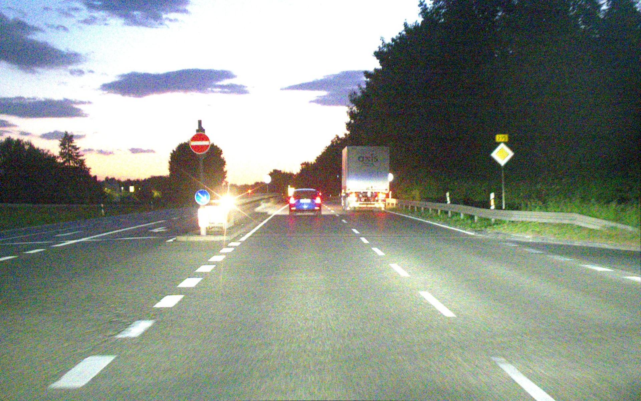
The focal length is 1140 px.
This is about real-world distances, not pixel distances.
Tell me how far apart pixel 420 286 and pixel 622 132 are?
2128cm

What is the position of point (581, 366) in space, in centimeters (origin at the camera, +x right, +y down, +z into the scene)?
(238, 153, 1037)

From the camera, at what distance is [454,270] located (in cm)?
2259

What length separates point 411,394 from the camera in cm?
906

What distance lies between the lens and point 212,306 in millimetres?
15744

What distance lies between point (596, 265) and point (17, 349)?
50.4ft

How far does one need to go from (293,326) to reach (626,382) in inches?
190

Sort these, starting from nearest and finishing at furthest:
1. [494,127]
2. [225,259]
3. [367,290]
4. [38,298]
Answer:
[38,298] < [367,290] < [225,259] < [494,127]

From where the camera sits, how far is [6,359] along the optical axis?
10.9 metres

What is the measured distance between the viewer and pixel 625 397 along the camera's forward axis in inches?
346

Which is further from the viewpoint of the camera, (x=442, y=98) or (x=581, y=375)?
(x=442, y=98)

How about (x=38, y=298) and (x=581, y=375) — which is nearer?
(x=581, y=375)

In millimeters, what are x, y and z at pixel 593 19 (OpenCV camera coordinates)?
(9138, -5843, 38019)

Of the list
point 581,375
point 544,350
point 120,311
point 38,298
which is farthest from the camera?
point 38,298

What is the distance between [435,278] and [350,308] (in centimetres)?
534

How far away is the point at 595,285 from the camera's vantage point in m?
19.2

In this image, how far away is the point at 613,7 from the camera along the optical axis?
130 ft

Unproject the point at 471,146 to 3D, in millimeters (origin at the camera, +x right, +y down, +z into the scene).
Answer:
(7836, -2525, 58451)

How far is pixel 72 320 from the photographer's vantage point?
14.1 metres

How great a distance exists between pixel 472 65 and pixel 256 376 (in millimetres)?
45752

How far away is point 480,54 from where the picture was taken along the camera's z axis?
54448mm

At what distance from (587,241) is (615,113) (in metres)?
7.48
